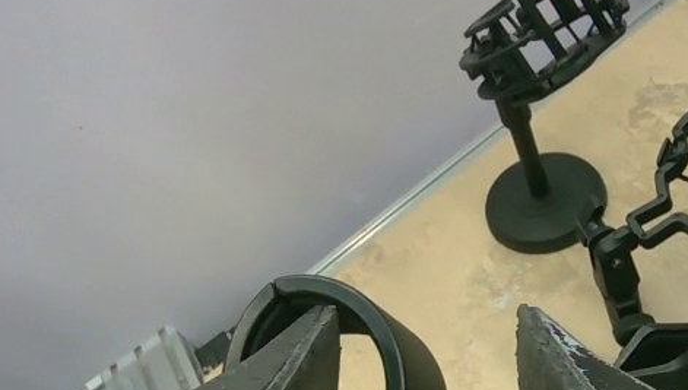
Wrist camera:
**What's the distance from my viewpoint to the spot at (637, 218)? Reply in plain English.**
The spot at (637, 218) has a depth from the camera of 29 cm.

**Where along the depth axis is the spot at (306, 108), counting from the camera? Reply in plain English.**
The z-distance from the camera to the spot at (306, 108) is 62 cm.

**If I'm looking through this camera, how far away is the spot at (19, 231)? Reply in plain English.**
Seen from the camera, the spot at (19, 231) lies at a depth of 56 cm.

**Checking: how far is the spot at (541, 292) from my camera right now? Reply in plain English.**
From the viewpoint of this photo, the spot at (541, 292) is 51 cm away.

**Tell me: the spot at (509, 325) or the spot at (352, 193), which is nearer the camera? Reply in plain English.**
The spot at (509, 325) and the spot at (352, 193) differ in depth, and the closer of them is the spot at (509, 325).

